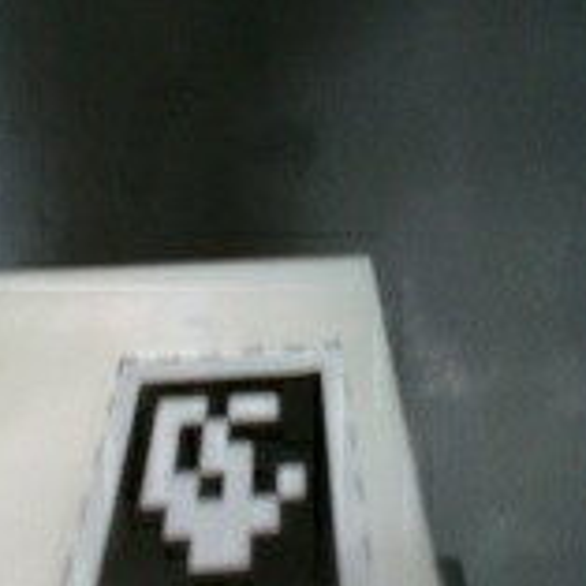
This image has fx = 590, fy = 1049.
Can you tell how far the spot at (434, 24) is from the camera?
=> The camera's distance to the spot at (434, 24) comes out to 4.8 inches.
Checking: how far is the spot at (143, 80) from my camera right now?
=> Judging by eye, the spot at (143, 80) is 5.0 inches from the camera.
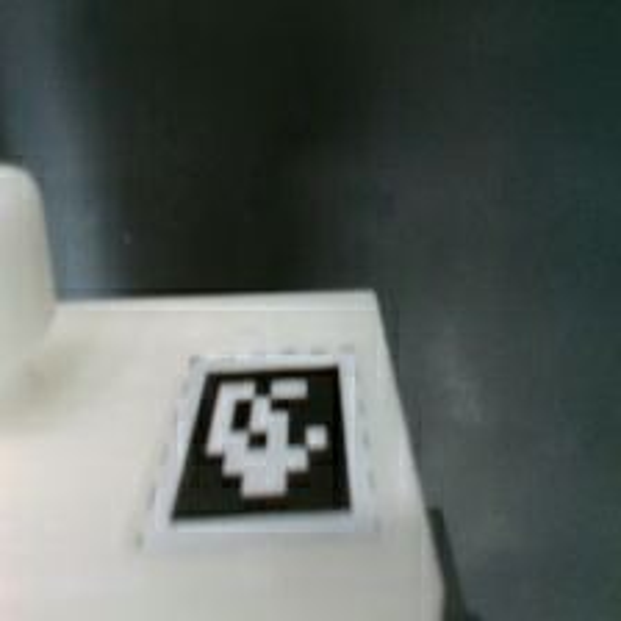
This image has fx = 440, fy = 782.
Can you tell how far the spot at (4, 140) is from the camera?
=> The camera's distance to the spot at (4, 140) comes out to 4.9 inches.
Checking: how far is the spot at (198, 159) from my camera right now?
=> Judging by eye, the spot at (198, 159) is 4.9 inches from the camera.
